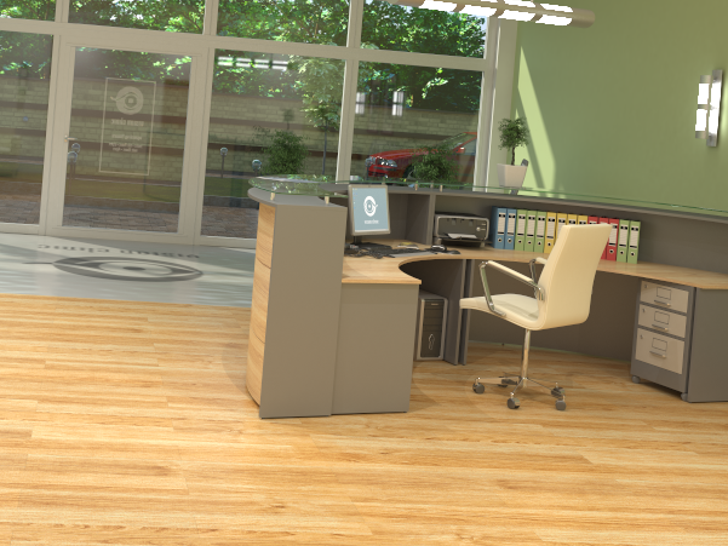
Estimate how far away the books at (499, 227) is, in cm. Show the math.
Endpoints: (499, 206), (496, 248)
True span ≈ 29.6 cm
Span in pixels = √((499 − 496)² + (248 − 206)²) = 42 px
Focal length ≈ 1070 px
Distance = focal length × true span ÷ span in pixels = 1070 × 29.6 ÷ 42 = 754.1 cm
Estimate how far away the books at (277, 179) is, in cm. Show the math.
Endpoints: (254, 180), (296, 180)
True span ≈ 24.8 cm
Span in pixels = 296 − 254 = 42 px
Distance = focal length × true span ÷ span in pixels = 1070 × 24.8 ÷ 42 = 631.8 cm
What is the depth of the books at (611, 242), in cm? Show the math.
Endpoints: (612, 217), (609, 261)
True span ≈ 30.1 cm
Span in pixels = √((612 − 609)² + (261 − 217)²) = 44 px
Distance = focal length × true span ÷ span in pixels = 1070 × 30.1 ÷ 44 = 732.0 cm
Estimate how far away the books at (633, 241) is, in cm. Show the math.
Endpoints: (635, 220), (631, 263)
True span ≈ 29.5 cm
Span in pixels = √((635 − 631)² + (263 − 220)²) = 43 px
Distance = focal length × true span ÷ span in pixels = 1070 × 29.5 ÷ 43 = 734.1 cm
